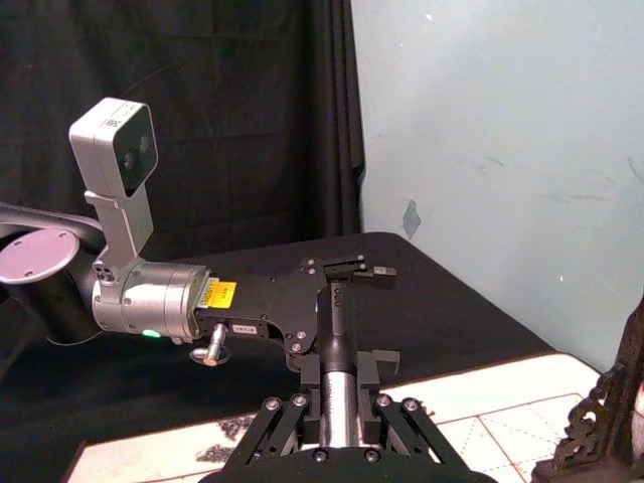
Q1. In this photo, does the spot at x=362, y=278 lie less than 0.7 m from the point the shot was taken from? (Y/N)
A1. Y

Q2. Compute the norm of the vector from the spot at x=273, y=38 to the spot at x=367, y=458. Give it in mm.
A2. Looks like 772 mm.

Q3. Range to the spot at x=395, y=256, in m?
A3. That's 0.640 m.

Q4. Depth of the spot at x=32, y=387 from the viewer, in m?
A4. Depth: 0.393 m.

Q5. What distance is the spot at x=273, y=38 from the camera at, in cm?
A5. Somewhere near 73.4 cm.

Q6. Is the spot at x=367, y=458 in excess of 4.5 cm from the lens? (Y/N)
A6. Y

